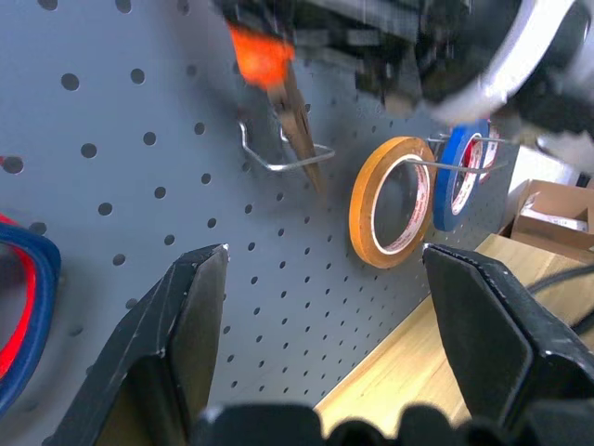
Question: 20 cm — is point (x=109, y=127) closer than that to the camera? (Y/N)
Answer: Y

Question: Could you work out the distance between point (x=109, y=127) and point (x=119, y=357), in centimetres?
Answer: 11.7 cm

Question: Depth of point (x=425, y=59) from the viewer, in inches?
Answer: 5.0 in

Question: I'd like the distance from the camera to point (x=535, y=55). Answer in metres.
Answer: 0.120 m

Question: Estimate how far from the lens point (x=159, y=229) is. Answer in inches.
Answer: 7.2 in

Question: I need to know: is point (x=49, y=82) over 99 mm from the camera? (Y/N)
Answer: Y

